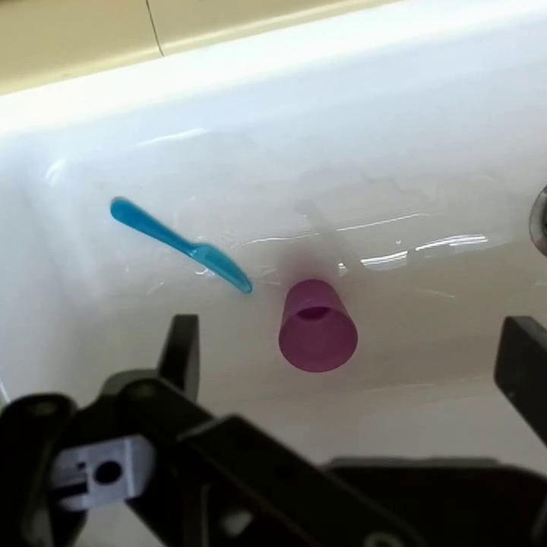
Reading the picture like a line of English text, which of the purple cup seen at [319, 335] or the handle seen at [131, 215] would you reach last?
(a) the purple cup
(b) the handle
(a)
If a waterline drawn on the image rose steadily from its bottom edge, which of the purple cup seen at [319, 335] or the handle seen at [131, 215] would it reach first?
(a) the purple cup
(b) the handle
(a)
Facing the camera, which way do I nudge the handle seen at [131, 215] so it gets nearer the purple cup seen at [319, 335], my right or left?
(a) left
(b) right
(a)
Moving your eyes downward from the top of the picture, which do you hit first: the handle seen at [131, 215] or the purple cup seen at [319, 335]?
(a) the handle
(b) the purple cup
(a)
